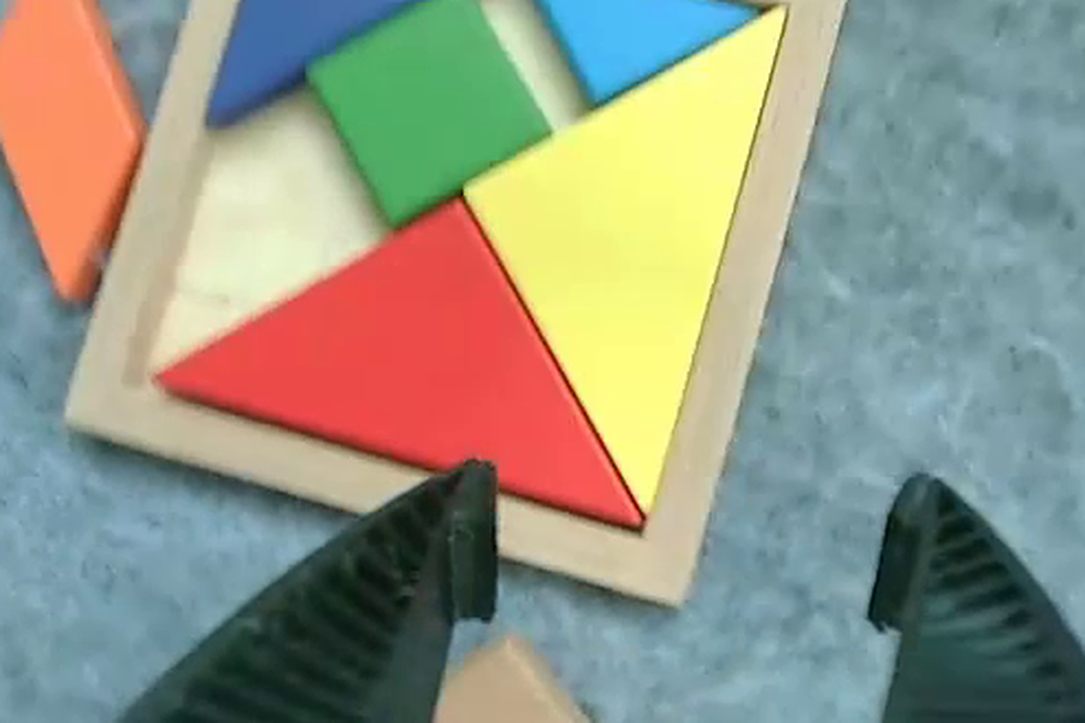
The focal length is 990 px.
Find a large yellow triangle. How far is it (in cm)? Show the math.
Location: (644, 245)
Edge pixels: (464, 191), (720, 262)
Size in pixels = √((720 − 464)² + (262 − 191)²) = 266 px
True size ≈ 4.9 cm
Distance = focal length × true size / size in pixels = 990 × 4.9 / 266 = 18.2 cm
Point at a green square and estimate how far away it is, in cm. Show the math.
Location: (429, 102)
Edge pixels: (348, 148), (508, 57)
Size in pixels = √((508 − 348)² + (148 − 57)²) = 184 px
True size ≈ 3.4 cm
Distance = focal length × true size / size in pixels = 990 × 3.4 / 184 = 18.3 cm
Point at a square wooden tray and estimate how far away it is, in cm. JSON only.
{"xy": [743, 304], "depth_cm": 17.8}
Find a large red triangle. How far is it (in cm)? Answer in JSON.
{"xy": [414, 370], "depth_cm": 18.1}
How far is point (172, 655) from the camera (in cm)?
19.0
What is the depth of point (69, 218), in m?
0.189
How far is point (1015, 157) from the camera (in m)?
0.184
